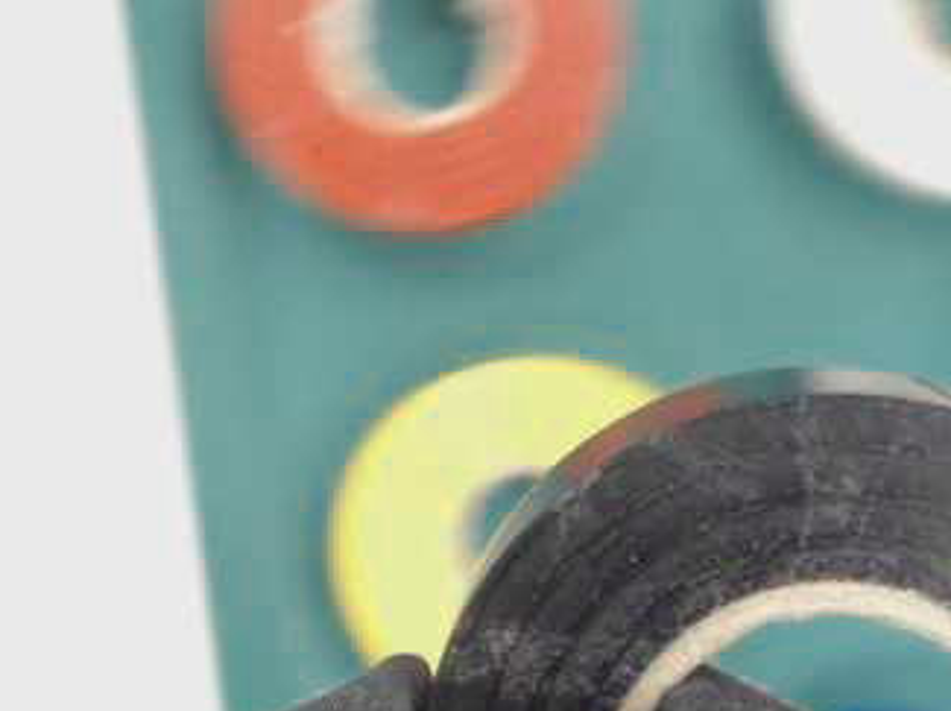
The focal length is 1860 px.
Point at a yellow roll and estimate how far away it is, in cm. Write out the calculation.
Position in the image: (484, 425)
Opposite edges: (342, 616), (558, 358)
Apparent span = sqrt((558 - 342)^2 + (616 - 358)^2) = 336 px
True span ≈ 6.6 cm
Depth = focal length * true span / apparent span = 1860 * 6.6 / 336 = 36.5 cm
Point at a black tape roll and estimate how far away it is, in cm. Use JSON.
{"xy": [788, 493], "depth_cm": 13.6}
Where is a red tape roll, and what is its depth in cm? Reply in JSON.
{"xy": [387, 162], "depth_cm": 35.8}
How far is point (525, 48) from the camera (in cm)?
35.5
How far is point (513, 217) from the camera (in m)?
0.375
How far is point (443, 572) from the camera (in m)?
0.366
